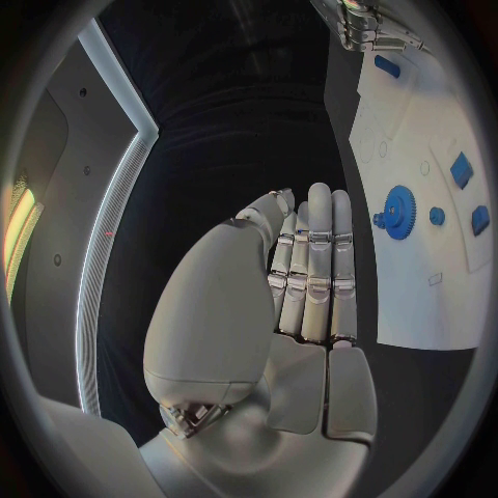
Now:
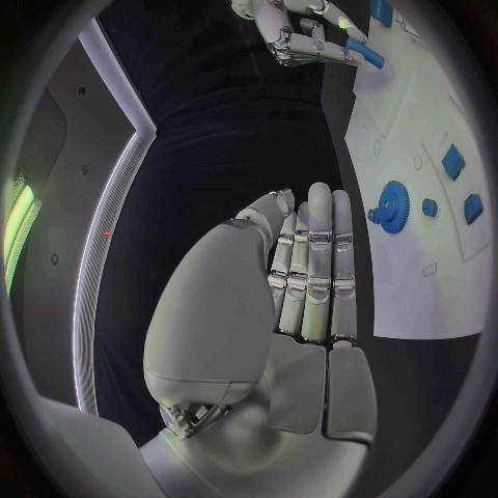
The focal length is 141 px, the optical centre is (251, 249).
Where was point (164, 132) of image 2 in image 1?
[166, 132]
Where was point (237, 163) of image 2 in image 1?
[239, 163]
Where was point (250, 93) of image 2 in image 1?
[252, 93]
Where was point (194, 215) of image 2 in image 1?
[196, 216]
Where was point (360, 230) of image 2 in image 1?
[364, 235]
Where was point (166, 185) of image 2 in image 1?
[168, 185]
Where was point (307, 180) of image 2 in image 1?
[309, 180]
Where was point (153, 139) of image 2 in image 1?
[155, 140]
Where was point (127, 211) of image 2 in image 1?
[129, 211]
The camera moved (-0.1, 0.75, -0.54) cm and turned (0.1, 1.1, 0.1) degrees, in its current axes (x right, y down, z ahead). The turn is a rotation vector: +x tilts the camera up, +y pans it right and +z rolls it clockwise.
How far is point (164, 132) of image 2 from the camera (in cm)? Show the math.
Same point in image 1: (166, 132)
Lens distortion: too large to triangulate
Depth ≈ 129.8 cm
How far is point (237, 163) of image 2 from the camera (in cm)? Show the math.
Same point in image 1: (239, 163)
Lens distortion: too large to triangulate
Depth ≈ 87.2 cm
